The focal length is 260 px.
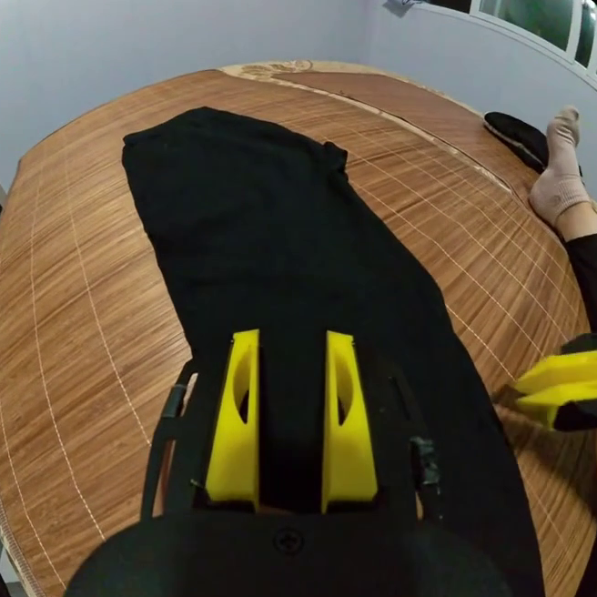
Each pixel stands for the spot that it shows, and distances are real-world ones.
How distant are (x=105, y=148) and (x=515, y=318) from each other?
74.4 centimetres

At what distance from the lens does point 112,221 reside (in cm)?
26.3

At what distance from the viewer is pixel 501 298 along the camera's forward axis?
0.766 ft

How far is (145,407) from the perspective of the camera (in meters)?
0.15

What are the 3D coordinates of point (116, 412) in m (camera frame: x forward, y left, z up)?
(0.147, 0.135, -0.079)

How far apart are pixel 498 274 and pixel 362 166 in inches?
9.11

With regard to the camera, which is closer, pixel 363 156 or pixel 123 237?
pixel 123 237

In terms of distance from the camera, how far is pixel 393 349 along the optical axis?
0.18 meters

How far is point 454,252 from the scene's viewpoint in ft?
0.86

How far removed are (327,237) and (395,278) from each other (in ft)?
0.24

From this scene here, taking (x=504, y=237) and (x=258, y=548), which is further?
(x=504, y=237)

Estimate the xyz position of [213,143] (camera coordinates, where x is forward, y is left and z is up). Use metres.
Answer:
(0.345, 0.124, 0.240)

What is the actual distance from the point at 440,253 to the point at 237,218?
215 mm

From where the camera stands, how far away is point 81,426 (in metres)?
0.14

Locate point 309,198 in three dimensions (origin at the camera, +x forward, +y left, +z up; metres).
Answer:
(0.272, -0.013, 0.109)

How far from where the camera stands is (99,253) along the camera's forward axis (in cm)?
23.4

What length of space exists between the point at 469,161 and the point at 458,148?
58 mm

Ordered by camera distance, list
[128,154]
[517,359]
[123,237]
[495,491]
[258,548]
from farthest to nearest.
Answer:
1. [128,154]
2. [123,237]
3. [517,359]
4. [495,491]
5. [258,548]

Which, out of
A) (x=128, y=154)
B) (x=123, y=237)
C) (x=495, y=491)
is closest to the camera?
(x=495, y=491)

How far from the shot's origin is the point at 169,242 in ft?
0.77

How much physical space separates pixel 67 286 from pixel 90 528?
9.18 inches

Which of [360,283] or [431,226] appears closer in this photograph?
[360,283]

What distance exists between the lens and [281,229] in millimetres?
243
